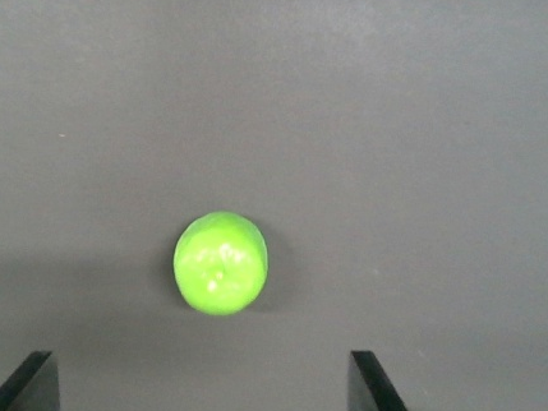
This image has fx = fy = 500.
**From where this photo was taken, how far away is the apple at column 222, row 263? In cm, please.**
36.6 centimetres

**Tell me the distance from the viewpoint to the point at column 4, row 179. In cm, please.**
39.8 centimetres

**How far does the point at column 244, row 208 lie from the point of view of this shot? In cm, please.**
42.0 centimetres

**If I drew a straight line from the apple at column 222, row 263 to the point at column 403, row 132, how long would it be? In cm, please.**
18.7 centimetres

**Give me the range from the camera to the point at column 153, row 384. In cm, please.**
43.7 centimetres

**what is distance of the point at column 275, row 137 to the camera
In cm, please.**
41.3 centimetres

